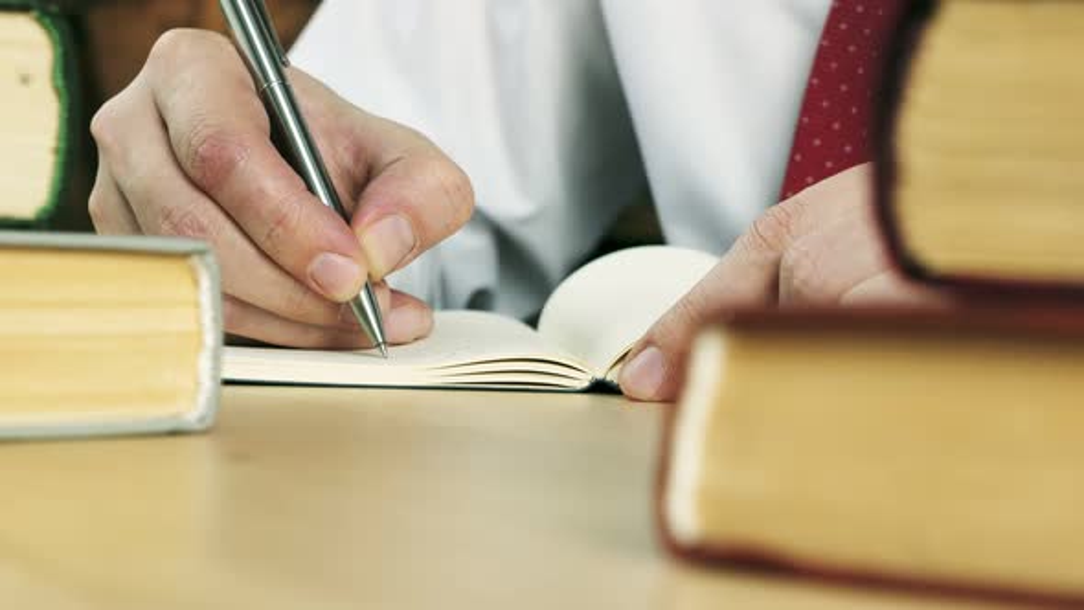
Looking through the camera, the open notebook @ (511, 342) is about 50 cm away.
